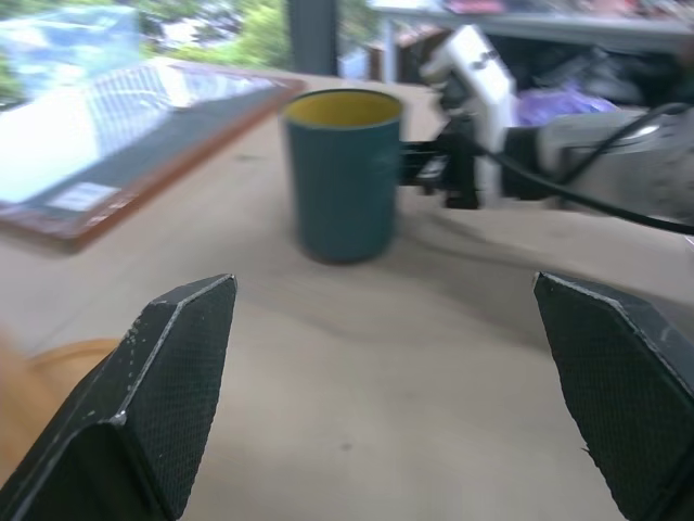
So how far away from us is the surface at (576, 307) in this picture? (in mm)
roughly 83 mm
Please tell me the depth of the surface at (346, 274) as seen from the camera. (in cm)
roughly 29.8 cm
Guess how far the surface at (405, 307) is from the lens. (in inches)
roughly 10.7 in
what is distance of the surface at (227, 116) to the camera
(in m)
roughly 0.512 m
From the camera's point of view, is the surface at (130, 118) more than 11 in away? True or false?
true
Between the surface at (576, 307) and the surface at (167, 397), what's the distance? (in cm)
roughly 7.6 cm
